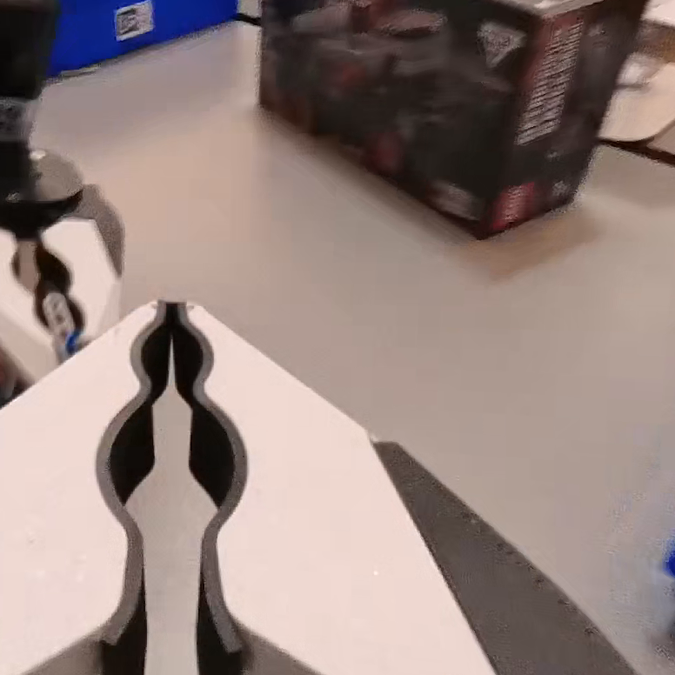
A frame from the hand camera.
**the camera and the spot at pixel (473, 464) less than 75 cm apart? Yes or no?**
yes

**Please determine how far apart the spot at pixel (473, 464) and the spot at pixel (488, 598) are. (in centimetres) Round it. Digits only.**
29

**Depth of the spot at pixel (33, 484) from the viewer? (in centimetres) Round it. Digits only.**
8

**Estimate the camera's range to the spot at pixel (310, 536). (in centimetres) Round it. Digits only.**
8

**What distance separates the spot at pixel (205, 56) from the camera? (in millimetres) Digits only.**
715

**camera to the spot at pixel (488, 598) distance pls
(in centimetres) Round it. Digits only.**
8

